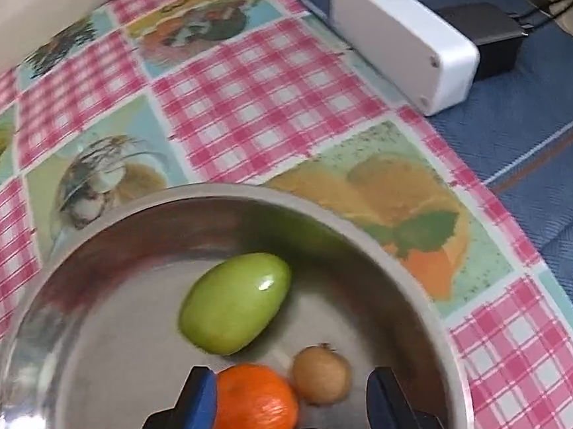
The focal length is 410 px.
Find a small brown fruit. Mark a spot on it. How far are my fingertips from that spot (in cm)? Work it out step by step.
Where the fingertips would meet: pixel (292, 385), depth ≈ 12.9 cm
Small brown fruit: pixel (322, 373), depth ≈ 16.3 cm
Ahead = object depth - fingertip depth = 16.3 - 12.9 = 3.4 cm
Right of the fingertips ≈ 1.3 cm
Down from the fingertips ≈ 0.5 cm
Straight-line distance = sqrt(ahead^2 + right^2 + down^2) = sqrt(3.4^2 + 1.3^2 + 0.5^2) = 3.7 cm
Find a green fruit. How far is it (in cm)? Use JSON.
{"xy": [235, 301], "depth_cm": 17.0}
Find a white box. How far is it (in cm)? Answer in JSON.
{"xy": [403, 38], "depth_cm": 20.1}
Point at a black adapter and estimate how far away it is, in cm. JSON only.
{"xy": [489, 31], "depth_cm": 19.9}
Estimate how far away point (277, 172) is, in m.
0.23
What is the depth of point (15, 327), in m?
0.18
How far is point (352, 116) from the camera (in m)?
0.23
